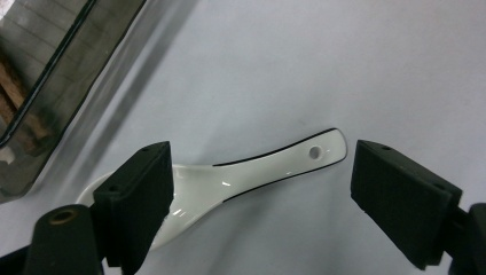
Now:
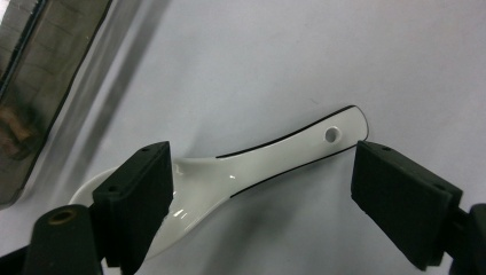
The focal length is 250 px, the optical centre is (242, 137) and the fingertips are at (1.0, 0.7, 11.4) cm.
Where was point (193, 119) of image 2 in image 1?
[195, 130]
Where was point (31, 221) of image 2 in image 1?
[35, 217]
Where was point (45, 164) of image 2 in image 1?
[56, 161]
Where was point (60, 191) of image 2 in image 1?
[66, 188]
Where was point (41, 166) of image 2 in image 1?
[52, 163]
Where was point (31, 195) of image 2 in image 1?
[39, 189]
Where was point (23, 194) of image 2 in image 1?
[32, 187]
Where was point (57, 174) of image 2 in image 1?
[66, 172]
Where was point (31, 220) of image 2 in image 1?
[36, 215]
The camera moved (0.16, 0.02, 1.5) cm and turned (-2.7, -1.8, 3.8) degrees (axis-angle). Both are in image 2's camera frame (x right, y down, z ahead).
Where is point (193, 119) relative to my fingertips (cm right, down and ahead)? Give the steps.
In image 1: (195, 130)
Lens distortion: small
Corrected for the turn = (195, 130) rotated by (2.7, 1.8, -3.8) degrees = (202, 121)
Disparity in x = 202 − 193 = 9 px, too small to triangulate
Depth ≈ 11.6 cm
Right of the camera = (x − centre x) × depth / focal length = (193 − 242) × 11.6 / 250 = -2.3 cm
Down from the camera = (y − centre y) × depth / focal length = (119 − 137) × 11.6 / 250 = -0.8 cm
From the fingertips = (right, down, depth) − fingertips = (-2.3, -0.8, 11.6) − (1.0, 0.7, 11.4) = (-3.3, -1.5, 0.2) cm
Between the fingers? maybe
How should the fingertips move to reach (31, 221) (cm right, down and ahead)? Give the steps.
In image 1: (35, 217)
Lens distortion: small
Corrected for the turn = (35, 217) rotated by (2.7, 1.8, -3.8) degrees = (56, 215)
Disparity in x = 56 − 31 = 25 px
Pixels from centre = 56 − 242 = -186 px
Depth = (focal length × move right − pixels from centre × move ahead) / disparity = (250 × 0.16 − (-186) × 1.5) / 25 = (40 − (-279)) / 25 = 319 / 25 = 12.8 cm
Right of the camera ≈ -11.0 cm
Down from the camera ≈ 4.4 cm
From the fingertips = (right, down, depth) − fingertips = (-11.0, 4.4, 12.8) − (1.0, 0.7, 11.4) = (-12.0, 3.7, 1.4) cm
Between the fingers? no
